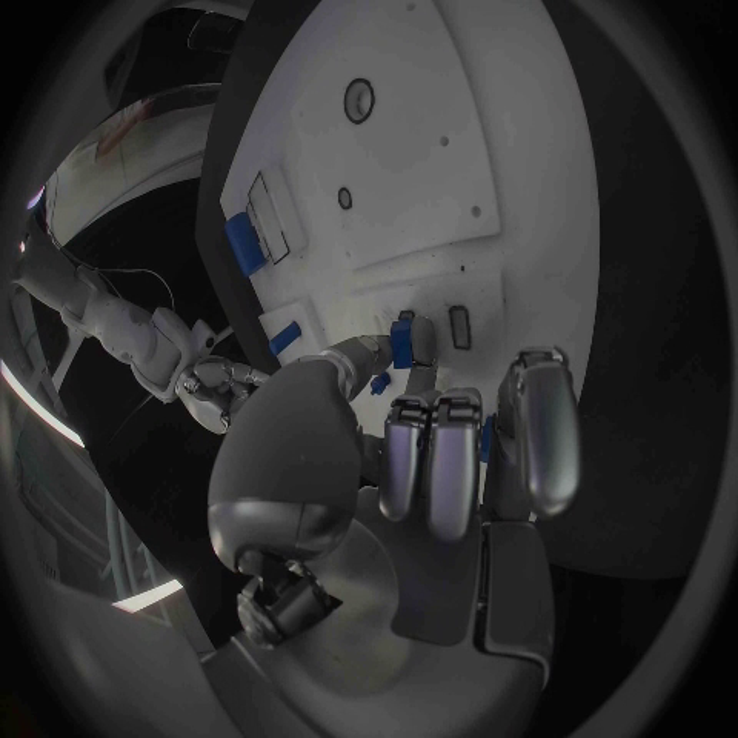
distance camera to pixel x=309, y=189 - 14.5 centimeters
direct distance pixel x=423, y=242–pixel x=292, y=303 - 16.8 centimeters
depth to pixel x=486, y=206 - 7.8 centimeters
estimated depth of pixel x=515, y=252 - 8.5 centimeters
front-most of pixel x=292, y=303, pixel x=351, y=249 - Pixel x=351, y=249
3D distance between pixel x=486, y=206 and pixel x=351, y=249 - 9.5 centimeters
